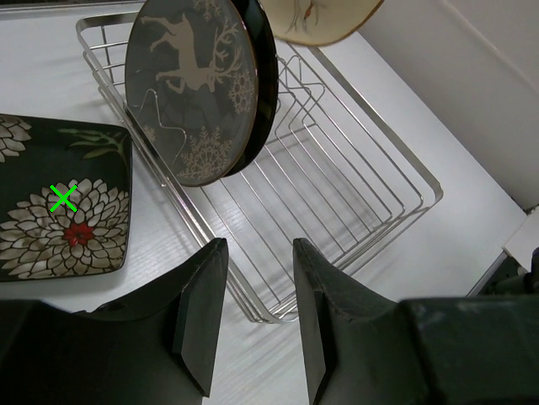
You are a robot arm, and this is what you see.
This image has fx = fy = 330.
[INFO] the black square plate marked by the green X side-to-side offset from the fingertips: left 9.0 inches
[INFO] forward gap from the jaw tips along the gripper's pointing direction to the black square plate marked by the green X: 6.2 inches
